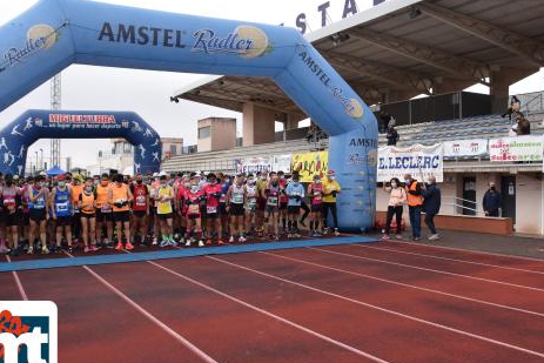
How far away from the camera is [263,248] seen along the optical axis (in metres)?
11.9

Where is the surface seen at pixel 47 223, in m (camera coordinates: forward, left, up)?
(12.49, 5.42, -1.02)

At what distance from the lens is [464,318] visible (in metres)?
5.76

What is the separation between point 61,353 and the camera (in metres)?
4.86

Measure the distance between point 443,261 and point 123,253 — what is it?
6.79 m

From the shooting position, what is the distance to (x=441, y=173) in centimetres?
1643

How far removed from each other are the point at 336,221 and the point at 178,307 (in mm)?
8808

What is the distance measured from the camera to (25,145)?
23.2 meters

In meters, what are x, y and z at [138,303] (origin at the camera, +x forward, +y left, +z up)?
(6.72, 1.76, -1.61)

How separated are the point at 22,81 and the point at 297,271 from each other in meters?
6.55

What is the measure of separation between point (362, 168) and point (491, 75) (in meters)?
16.2

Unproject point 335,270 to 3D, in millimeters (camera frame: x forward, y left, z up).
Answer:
(8964, -1140, -1599)

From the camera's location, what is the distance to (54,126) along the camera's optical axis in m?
23.7

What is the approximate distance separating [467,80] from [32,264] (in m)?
25.1

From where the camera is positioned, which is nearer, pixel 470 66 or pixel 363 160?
pixel 363 160

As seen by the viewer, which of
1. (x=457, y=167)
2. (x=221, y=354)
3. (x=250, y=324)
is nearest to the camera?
(x=221, y=354)

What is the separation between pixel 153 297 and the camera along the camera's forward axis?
704 cm

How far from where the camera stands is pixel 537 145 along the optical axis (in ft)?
45.5

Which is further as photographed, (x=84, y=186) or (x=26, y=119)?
(x=26, y=119)

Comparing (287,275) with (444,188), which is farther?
(444,188)

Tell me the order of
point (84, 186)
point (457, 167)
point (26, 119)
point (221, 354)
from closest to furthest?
point (221, 354), point (84, 186), point (457, 167), point (26, 119)

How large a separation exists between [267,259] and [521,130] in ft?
31.5

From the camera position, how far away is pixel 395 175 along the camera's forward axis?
17.8 metres
